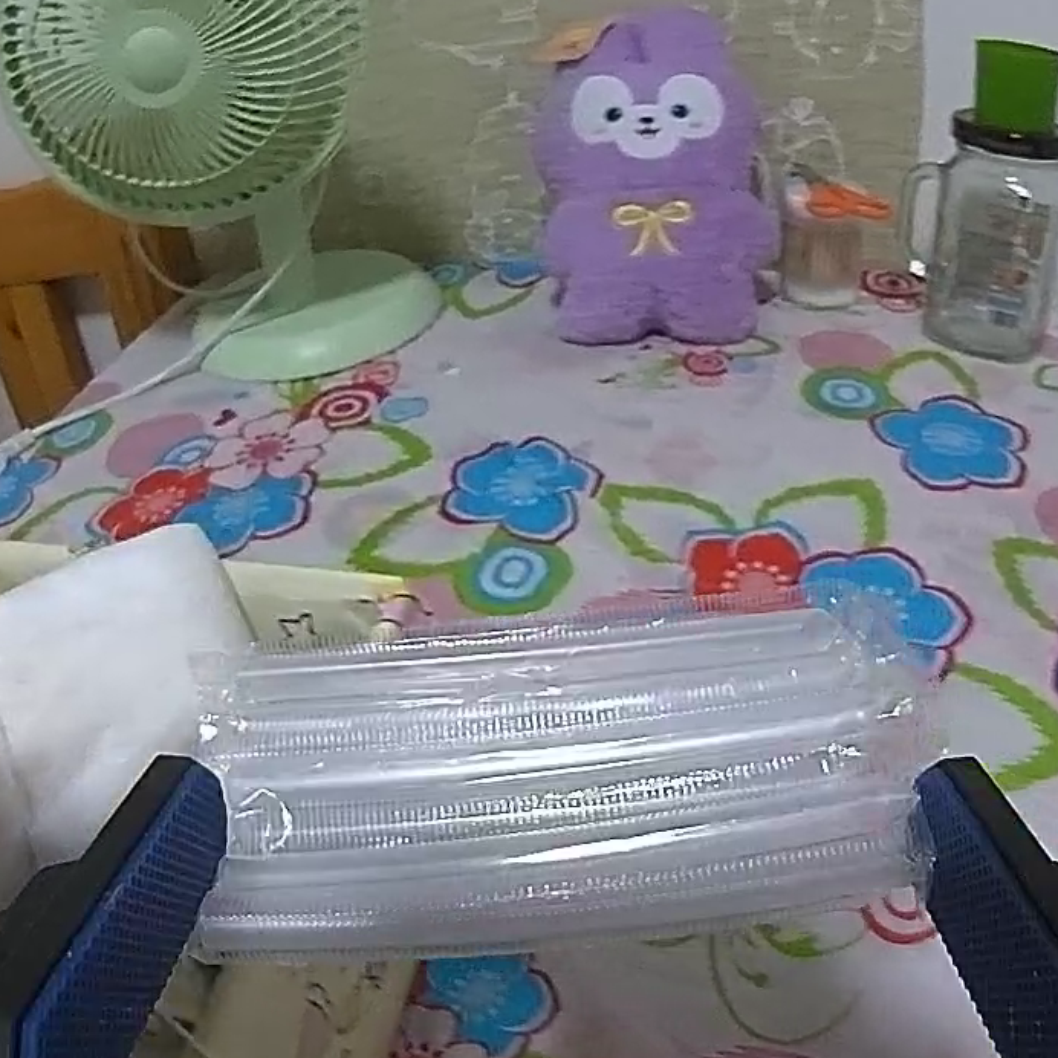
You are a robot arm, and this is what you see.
width of the purple plush toy in scene: 0.122 m
